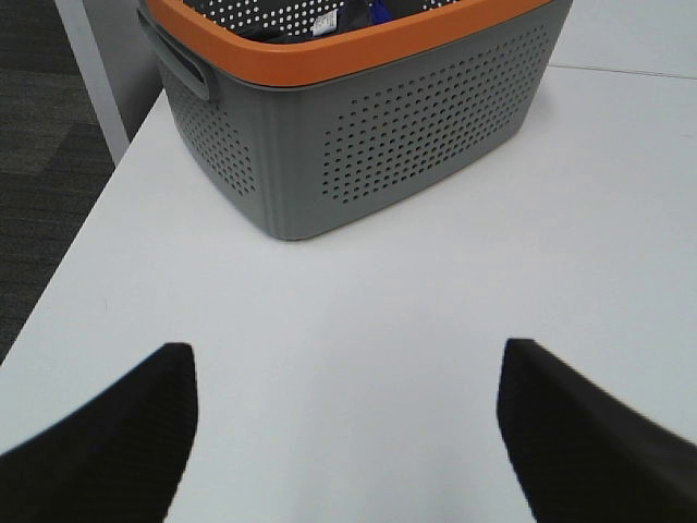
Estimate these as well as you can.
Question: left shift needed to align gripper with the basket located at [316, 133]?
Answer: yes

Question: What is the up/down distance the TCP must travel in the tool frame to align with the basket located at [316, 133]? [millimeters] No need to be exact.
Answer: 6 up

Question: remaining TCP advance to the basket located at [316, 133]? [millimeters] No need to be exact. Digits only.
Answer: 284

